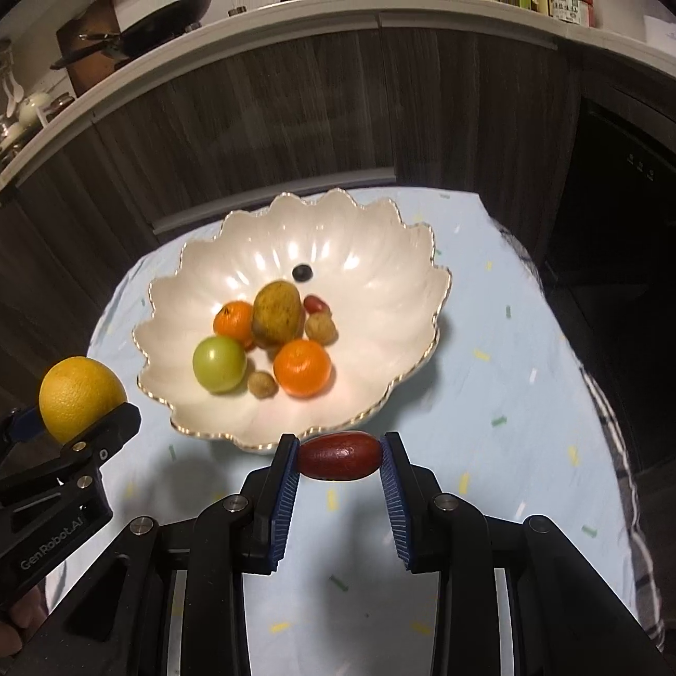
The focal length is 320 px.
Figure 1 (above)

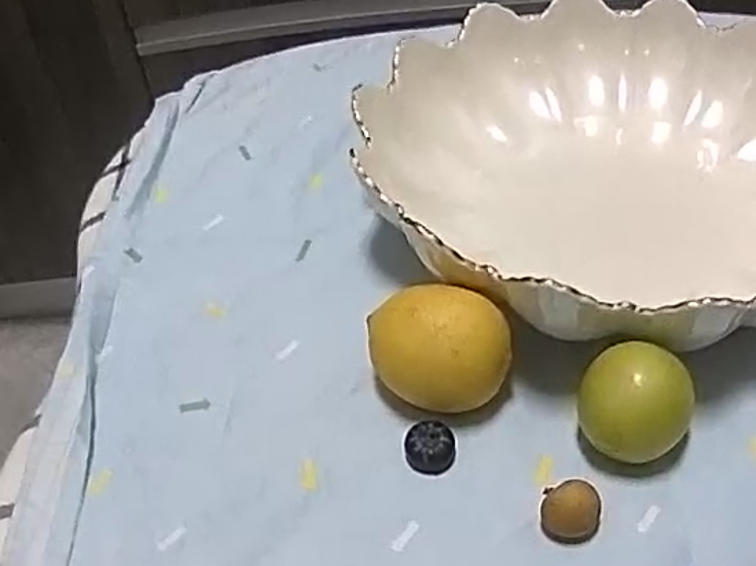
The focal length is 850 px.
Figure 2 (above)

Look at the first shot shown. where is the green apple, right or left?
left
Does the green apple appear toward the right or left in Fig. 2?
right
